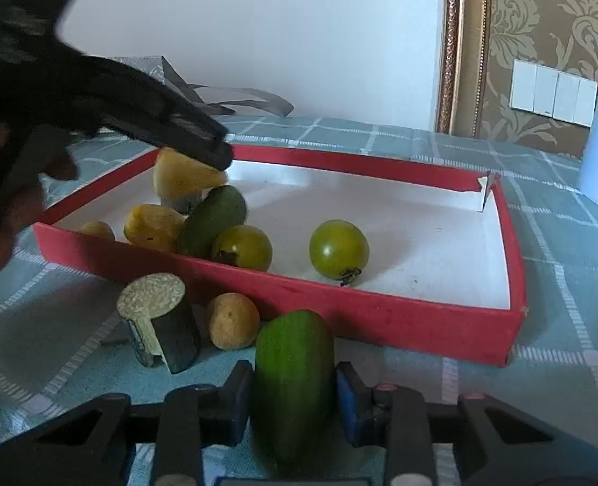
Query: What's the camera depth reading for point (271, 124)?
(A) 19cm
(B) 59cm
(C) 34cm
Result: B
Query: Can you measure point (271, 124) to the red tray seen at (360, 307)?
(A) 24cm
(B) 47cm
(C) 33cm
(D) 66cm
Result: B
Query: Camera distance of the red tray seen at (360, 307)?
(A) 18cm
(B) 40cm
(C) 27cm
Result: A
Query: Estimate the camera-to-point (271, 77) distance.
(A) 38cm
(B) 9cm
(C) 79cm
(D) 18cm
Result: C
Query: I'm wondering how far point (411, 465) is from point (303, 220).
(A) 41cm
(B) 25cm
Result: B
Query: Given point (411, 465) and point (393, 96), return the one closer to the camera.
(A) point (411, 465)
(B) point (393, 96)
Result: A
